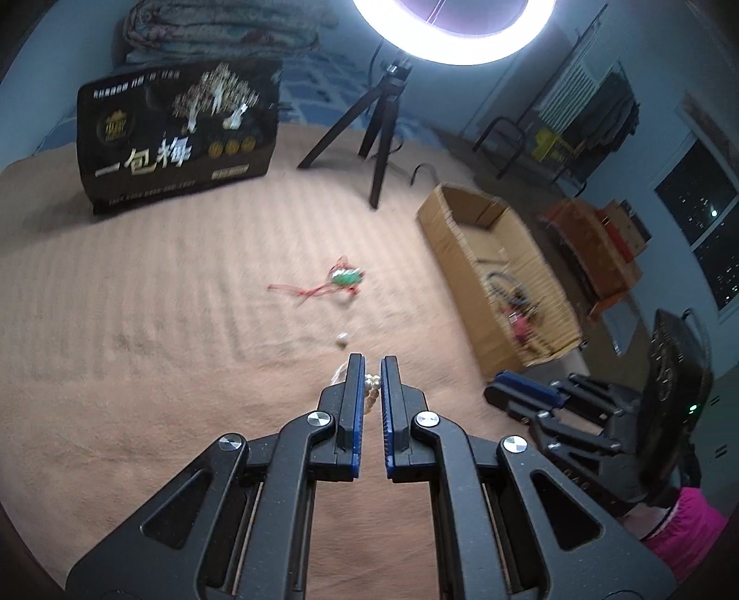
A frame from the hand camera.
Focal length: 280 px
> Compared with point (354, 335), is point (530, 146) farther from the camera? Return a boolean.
True
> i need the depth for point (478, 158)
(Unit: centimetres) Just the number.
176.8
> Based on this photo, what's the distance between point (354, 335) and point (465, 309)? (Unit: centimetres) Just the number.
13.8
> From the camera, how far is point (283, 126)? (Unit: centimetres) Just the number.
41.5
